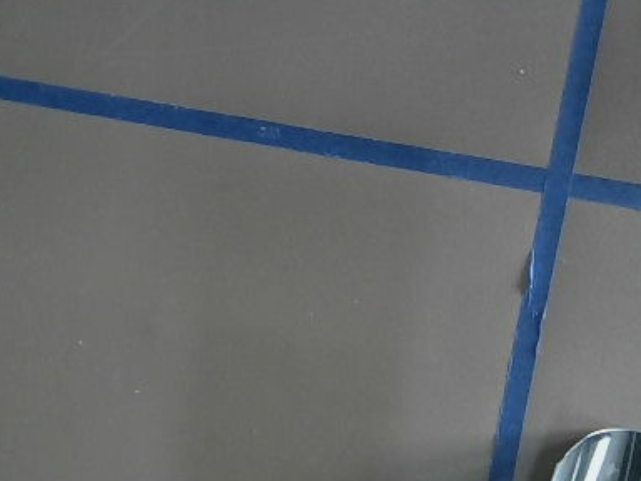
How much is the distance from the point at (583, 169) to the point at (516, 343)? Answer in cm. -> I'd say 7.5 cm.
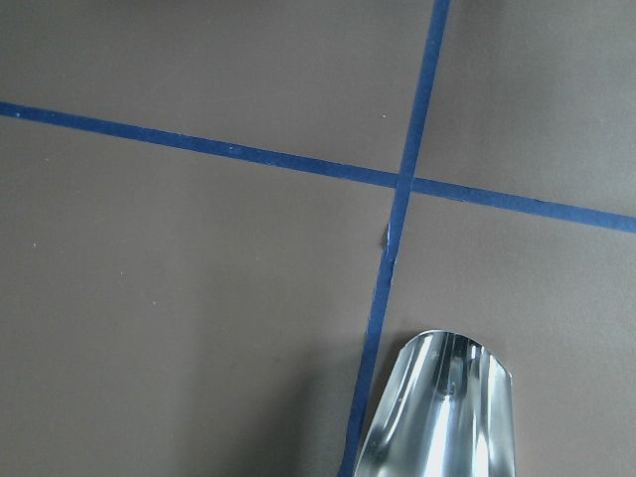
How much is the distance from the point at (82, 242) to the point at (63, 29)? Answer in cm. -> I'd say 15.7 cm.
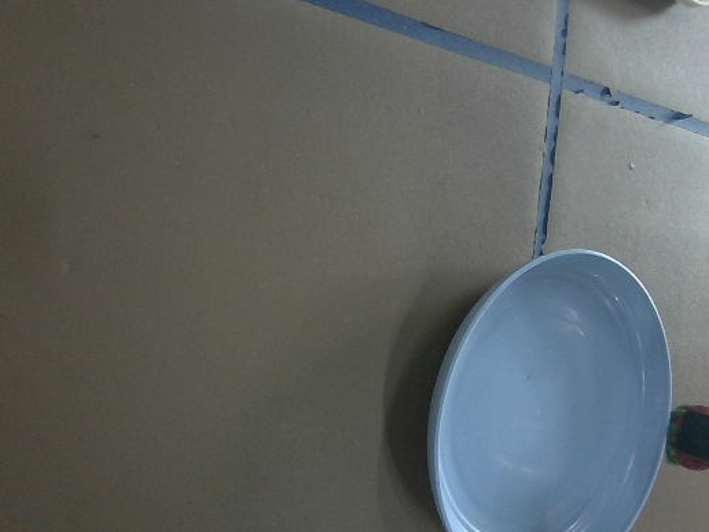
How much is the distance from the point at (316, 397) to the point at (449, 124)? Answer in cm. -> I'd say 15.9 cm.
